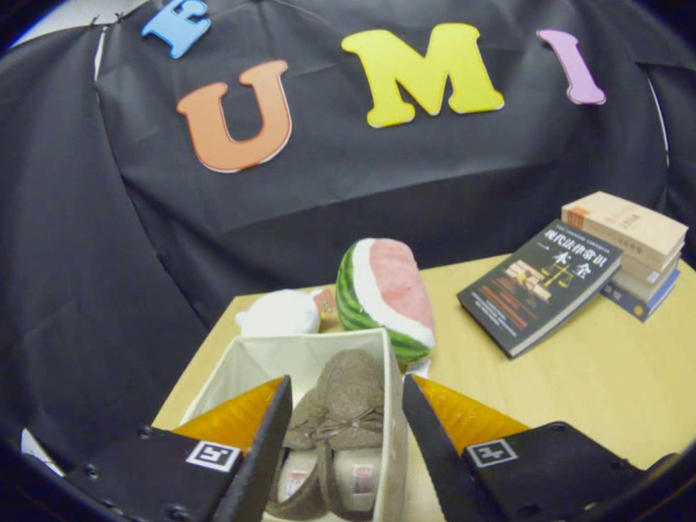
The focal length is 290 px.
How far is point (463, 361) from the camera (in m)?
0.388
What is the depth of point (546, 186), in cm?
63.1
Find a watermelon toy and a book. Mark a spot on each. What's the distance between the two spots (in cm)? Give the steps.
Watermelon toy: pixel (379, 288), depth: about 40.9 cm
Book: pixel (530, 293), depth: about 39.5 cm
Offset in the image plane: about 24.6 cm
Depth offset = 40.9 - 39.5 = 1.4 cm
Straight-line distance = sqrt(offset in the image plane^2 + depth offset^2) = sqrt(24.6^2 + 1.4^2) = 24.6 cm
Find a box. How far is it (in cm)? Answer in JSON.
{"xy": [261, 358], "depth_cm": 33.3}
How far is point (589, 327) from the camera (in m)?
0.347
